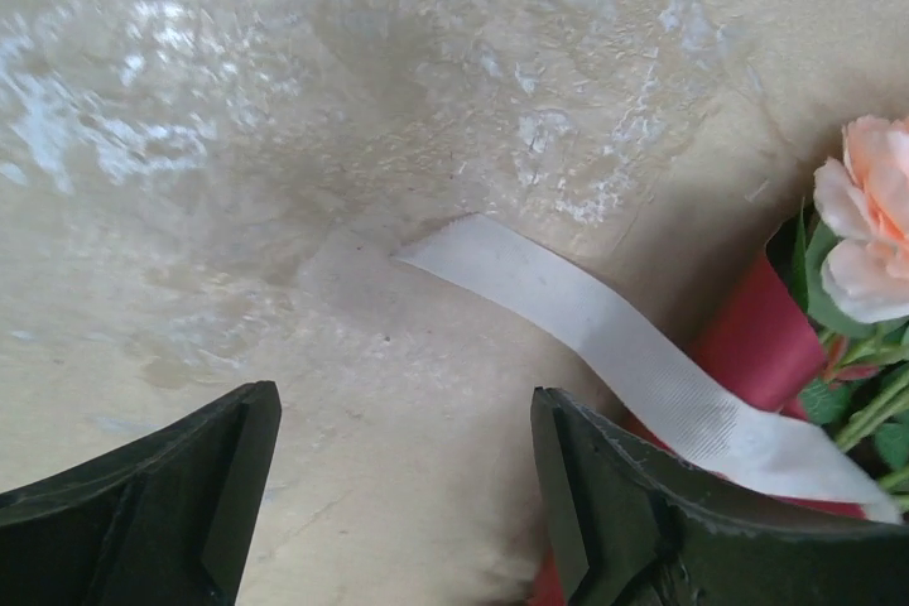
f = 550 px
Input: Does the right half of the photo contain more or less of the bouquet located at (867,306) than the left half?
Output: more
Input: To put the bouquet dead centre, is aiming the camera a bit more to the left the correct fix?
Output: no
